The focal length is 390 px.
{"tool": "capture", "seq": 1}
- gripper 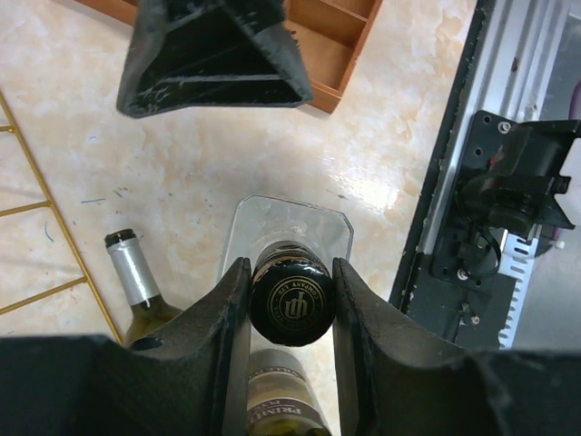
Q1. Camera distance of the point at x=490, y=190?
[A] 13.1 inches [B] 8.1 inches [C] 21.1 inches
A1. [A] 13.1 inches

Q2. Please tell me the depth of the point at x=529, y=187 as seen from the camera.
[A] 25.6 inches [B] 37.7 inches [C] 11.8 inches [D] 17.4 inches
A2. [C] 11.8 inches

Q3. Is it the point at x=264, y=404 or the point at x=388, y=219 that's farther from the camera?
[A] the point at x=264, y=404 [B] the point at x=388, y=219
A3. [B] the point at x=388, y=219

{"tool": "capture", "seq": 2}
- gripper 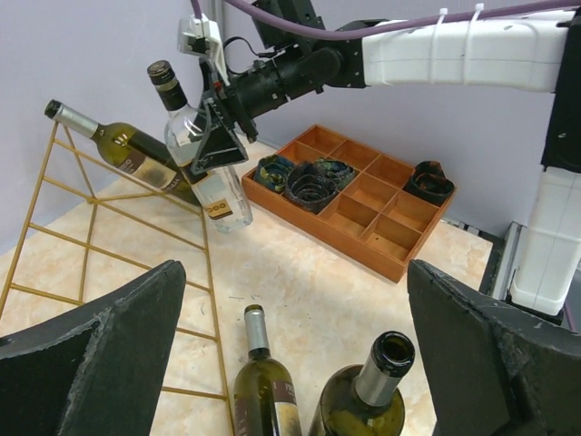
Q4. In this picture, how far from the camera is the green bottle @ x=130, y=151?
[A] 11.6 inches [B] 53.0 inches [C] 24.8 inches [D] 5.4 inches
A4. [C] 24.8 inches

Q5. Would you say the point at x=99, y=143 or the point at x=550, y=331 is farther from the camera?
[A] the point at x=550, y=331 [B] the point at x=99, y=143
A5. [B] the point at x=99, y=143

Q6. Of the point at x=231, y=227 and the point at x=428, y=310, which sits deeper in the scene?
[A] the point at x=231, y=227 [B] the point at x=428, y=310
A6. [A] the point at x=231, y=227

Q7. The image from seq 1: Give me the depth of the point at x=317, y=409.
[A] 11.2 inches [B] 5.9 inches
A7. [A] 11.2 inches

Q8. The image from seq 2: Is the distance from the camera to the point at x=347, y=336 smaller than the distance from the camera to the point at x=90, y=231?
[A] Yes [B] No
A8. [A] Yes

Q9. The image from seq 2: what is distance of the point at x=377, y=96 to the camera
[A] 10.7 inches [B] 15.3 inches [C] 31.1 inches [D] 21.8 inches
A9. [C] 31.1 inches

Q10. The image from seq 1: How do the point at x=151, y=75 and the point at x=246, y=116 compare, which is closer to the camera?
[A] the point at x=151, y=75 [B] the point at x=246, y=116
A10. [A] the point at x=151, y=75

